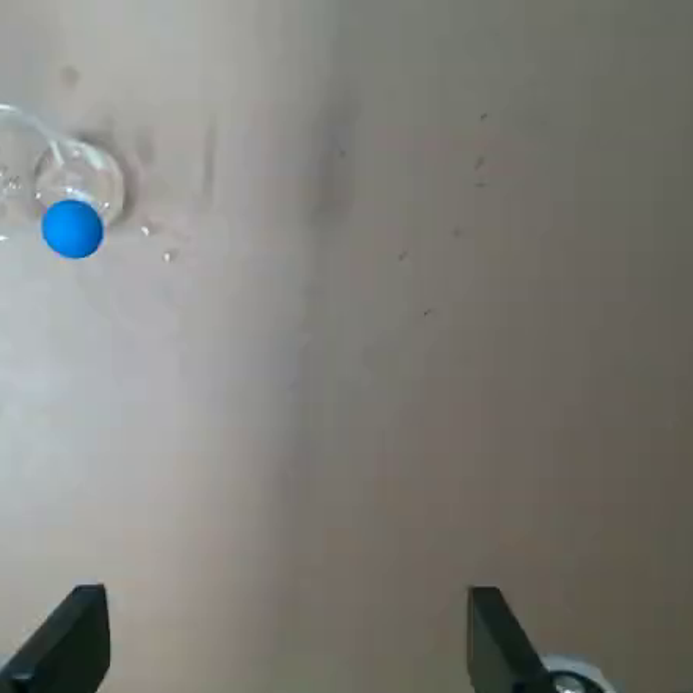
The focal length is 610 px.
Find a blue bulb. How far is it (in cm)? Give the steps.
Position in the image: (69, 223)
Edge pixels: (50, 207), (94, 250)
Apparent size = √((94 − 50)² + (250 − 207)²) = 62 px
Actual size ≈ 3.4 cm
Distance from the camera = focal length × actual size / apparent size = 610 × 3.4 / 62 = 33.5 cm
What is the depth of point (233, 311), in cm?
55.5
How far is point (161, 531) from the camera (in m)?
0.60
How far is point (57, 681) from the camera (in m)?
0.11
